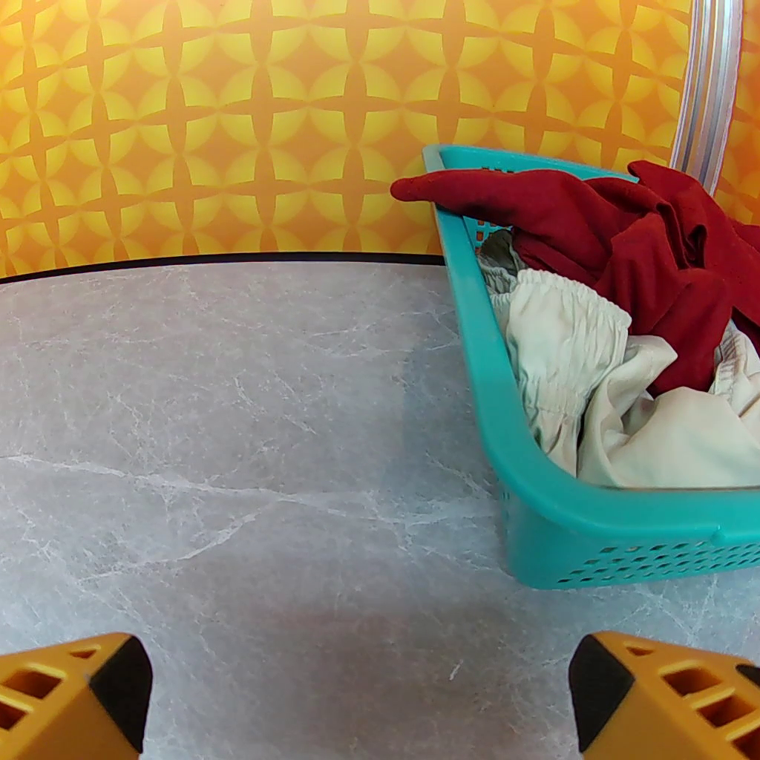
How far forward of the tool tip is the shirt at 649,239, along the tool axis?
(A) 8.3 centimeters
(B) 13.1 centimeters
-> (B) 13.1 centimeters
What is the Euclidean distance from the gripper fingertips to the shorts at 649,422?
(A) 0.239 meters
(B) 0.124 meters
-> (B) 0.124 meters
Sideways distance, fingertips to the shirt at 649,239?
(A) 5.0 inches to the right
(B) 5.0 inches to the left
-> (A) 5.0 inches to the right
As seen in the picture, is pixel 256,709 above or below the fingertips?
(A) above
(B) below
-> (B) below
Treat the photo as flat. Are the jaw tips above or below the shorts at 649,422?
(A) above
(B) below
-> (B) below
